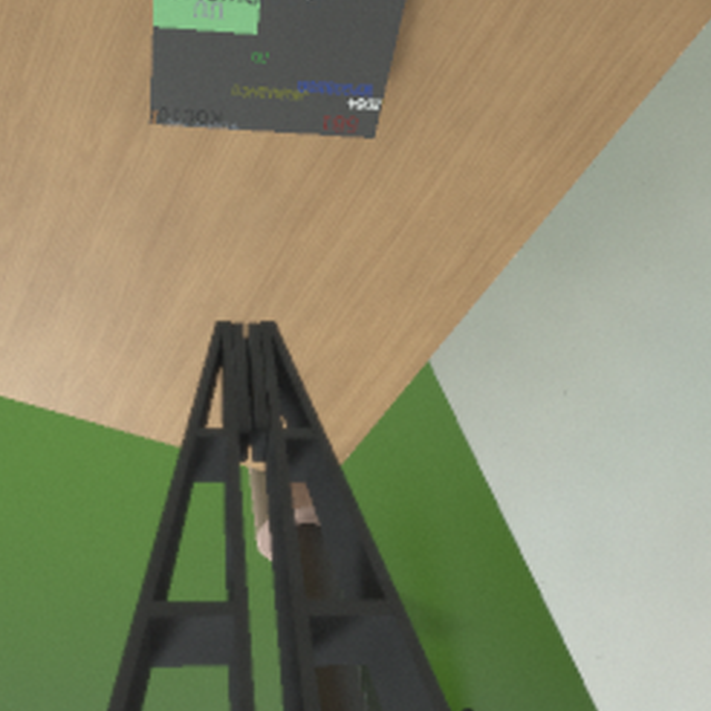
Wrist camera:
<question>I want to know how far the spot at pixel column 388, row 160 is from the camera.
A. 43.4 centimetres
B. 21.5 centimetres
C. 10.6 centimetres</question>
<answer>A</answer>
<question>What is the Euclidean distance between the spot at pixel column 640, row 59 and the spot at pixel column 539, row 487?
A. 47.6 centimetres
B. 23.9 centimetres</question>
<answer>A</answer>
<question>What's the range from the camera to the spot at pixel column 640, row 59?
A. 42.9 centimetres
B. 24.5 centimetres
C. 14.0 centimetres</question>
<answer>A</answer>
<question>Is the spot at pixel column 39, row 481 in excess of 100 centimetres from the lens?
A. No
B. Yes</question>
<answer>B</answer>
